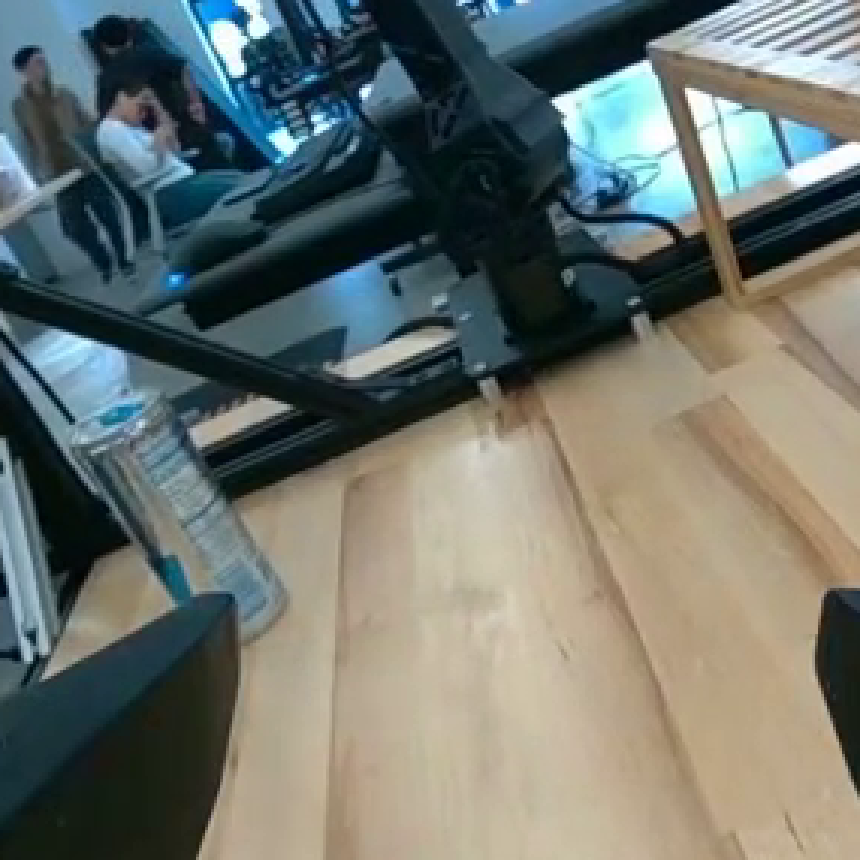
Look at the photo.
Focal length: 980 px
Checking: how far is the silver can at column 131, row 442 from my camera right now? 0.460 metres
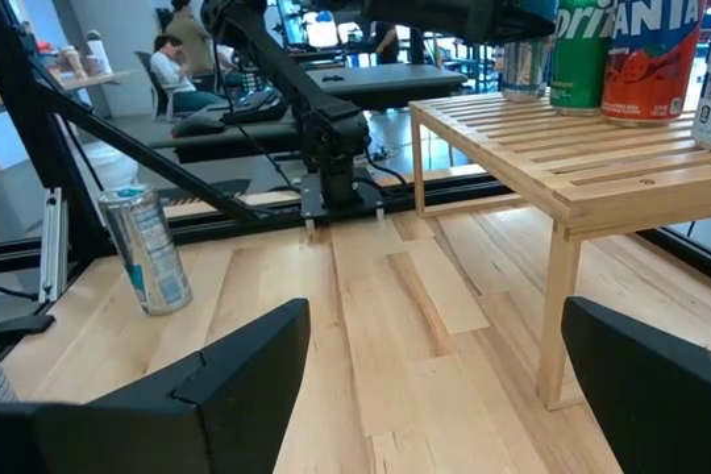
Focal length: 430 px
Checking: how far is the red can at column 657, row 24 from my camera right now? 0.326 metres
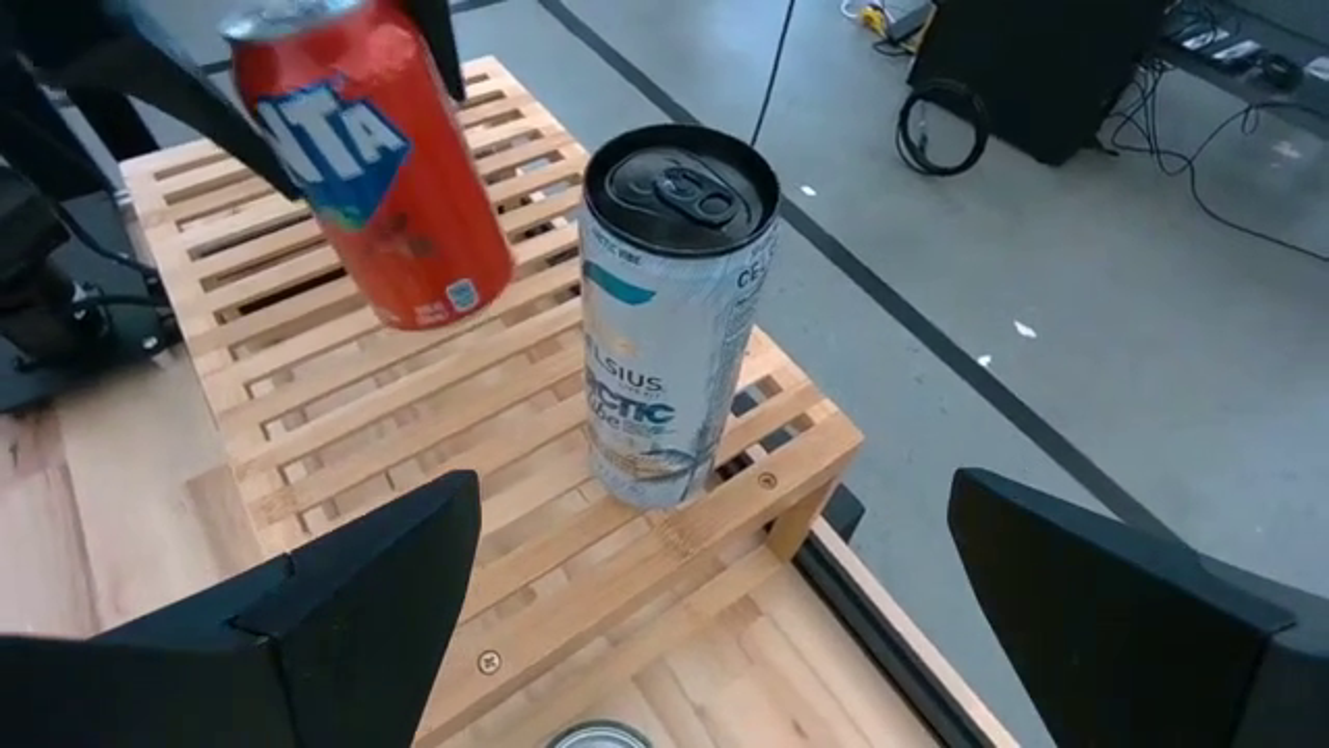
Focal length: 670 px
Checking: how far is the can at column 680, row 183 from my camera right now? 0.187 metres
